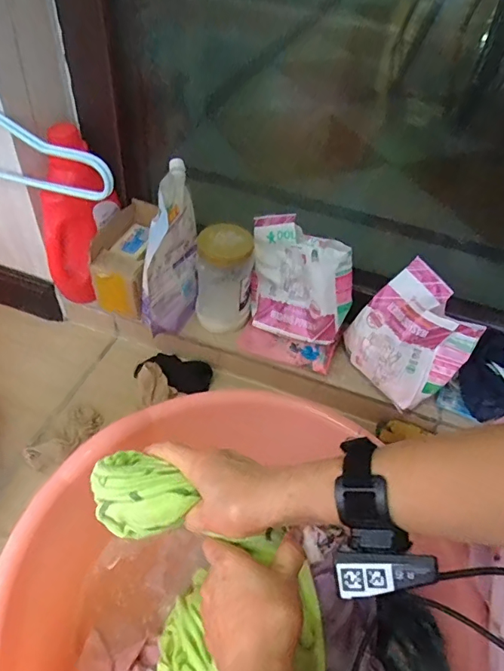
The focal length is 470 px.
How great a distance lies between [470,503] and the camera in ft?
0.946

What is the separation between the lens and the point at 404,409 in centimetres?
76.9

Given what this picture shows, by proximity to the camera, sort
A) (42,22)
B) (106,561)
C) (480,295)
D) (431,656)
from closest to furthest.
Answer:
1. (431,656)
2. (106,561)
3. (42,22)
4. (480,295)

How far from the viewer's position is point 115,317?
0.905m

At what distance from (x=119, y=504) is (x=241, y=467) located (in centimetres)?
11.2

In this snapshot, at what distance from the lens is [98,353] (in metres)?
0.892

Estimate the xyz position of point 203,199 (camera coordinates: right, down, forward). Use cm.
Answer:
(-13.1, -36.7, 127.1)

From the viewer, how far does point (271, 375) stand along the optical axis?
85.4cm

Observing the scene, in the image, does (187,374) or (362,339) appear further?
(187,374)

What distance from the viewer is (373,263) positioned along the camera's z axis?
1.187 m

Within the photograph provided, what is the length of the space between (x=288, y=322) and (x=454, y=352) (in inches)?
10.71

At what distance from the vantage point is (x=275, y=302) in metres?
0.849

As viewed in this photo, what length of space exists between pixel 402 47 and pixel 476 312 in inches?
66.50

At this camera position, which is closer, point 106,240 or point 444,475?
point 444,475

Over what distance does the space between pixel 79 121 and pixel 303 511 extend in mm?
757

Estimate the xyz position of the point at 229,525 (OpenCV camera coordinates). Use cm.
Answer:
(-1.7, 14.3, 35.5)

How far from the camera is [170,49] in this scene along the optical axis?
1.216 m

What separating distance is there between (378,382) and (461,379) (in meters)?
0.128

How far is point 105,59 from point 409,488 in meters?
0.764

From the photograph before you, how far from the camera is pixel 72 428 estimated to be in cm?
76.9

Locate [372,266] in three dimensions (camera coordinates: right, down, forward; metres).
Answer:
(0.304, -0.174, 1.190)

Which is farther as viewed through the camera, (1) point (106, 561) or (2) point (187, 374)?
(2) point (187, 374)

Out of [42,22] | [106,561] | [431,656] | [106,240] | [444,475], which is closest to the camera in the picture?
[444,475]
